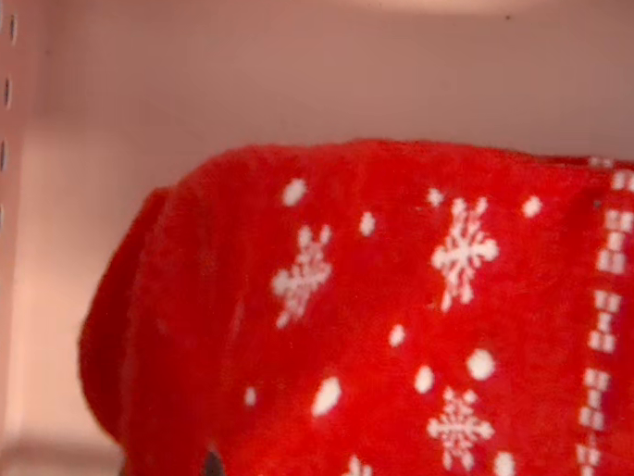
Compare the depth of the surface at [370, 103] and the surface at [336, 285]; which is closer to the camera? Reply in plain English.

The surface at [336, 285] is closest.

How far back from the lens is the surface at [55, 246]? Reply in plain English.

It's about 0.160 metres away.

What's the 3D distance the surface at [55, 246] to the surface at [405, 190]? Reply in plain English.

They're about 0.090 metres apart.

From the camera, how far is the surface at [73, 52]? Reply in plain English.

It's 0.155 metres away.

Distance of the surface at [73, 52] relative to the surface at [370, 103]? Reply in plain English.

About 0.085 metres apart.

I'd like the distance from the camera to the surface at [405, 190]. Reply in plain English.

Roughly 0.149 metres from the viewpoint.

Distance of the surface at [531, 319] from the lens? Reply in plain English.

Looks like 0.169 metres.

